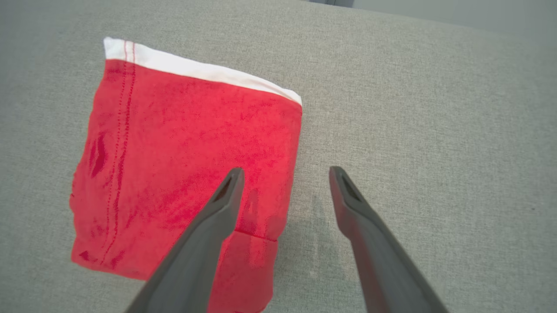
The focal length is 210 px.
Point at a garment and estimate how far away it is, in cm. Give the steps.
Position in the image: (190, 120)
Edge pixels: (82, 157), (288, 203)
Apparent size = sqrt((288 - 82)^2 + (203 - 157)^2) = 211 px
Real size: about 14.7 cm
Distance from the camera = focal length * real size / apparent size = 210 * 14.7 / 211 = 14.6 cm
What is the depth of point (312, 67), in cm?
22.9
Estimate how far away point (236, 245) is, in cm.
13.7
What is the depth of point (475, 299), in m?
0.168
